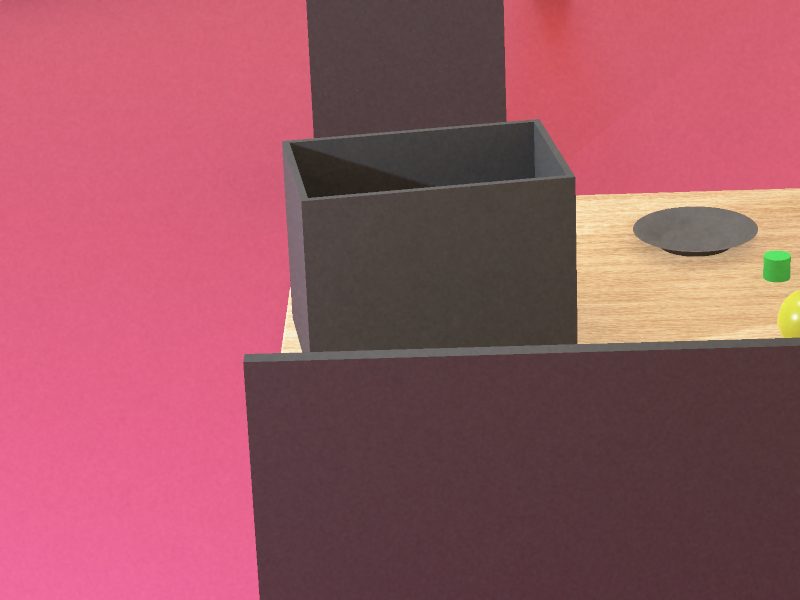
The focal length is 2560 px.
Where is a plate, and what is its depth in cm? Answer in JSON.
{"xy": [695, 230], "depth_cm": 320.6}
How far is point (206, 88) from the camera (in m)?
5.773
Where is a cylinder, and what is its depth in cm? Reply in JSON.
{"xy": [776, 266], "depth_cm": 304.3}
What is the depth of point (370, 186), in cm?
295.4
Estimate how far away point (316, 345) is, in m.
2.810
